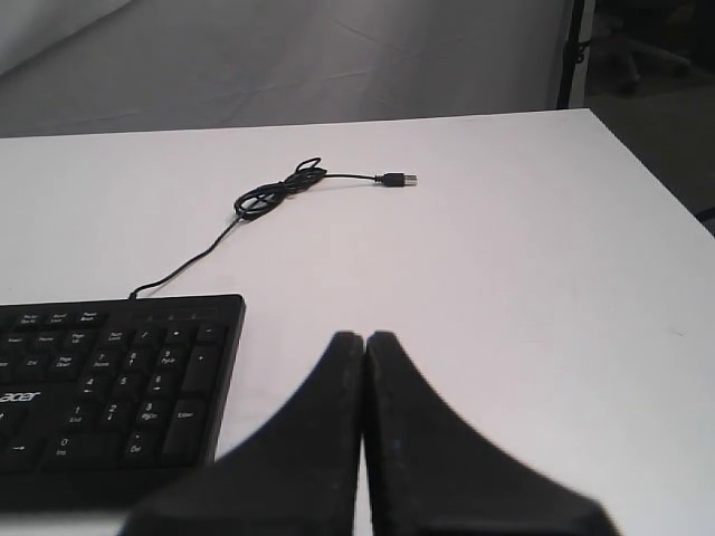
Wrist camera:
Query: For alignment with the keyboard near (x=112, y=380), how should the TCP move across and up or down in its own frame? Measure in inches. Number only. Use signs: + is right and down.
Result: [-5.4, 4.2]
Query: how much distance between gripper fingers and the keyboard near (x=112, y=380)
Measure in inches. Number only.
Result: 9.6
